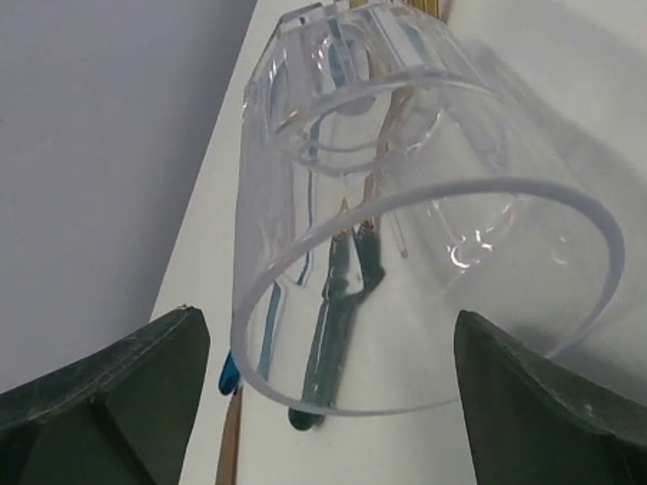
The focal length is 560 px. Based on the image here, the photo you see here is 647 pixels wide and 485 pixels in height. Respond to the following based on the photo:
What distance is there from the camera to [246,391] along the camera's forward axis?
0.285 m

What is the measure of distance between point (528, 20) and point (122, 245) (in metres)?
0.347

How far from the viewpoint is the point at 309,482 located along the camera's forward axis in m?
0.227

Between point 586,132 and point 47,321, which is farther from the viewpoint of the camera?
point 47,321

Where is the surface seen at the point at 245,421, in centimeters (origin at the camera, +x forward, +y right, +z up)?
(28.3, -3.9, -9.1)

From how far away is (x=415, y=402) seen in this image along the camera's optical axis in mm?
180

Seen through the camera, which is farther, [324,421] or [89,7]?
[89,7]

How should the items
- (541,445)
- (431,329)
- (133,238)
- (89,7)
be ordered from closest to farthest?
(541,445) < (431,329) < (89,7) < (133,238)

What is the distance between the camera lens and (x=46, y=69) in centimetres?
33.6

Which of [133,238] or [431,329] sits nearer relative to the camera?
[431,329]

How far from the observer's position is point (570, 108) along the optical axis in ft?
0.471

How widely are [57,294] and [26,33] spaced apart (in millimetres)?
197

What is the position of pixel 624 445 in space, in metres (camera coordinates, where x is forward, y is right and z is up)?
(0.059, 0.033, -0.022)

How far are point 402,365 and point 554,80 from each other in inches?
3.92

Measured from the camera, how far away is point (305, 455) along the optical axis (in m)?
0.231

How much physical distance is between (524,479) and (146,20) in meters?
0.335

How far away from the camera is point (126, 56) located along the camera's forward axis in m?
0.348

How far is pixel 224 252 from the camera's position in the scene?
330mm

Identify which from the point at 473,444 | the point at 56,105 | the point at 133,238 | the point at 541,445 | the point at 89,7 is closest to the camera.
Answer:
the point at 541,445

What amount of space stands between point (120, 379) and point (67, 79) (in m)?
0.301

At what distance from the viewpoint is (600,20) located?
13.9 cm

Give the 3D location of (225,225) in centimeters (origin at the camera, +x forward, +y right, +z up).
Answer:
(33.2, -5.7, 1.0)

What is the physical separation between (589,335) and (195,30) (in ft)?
1.002
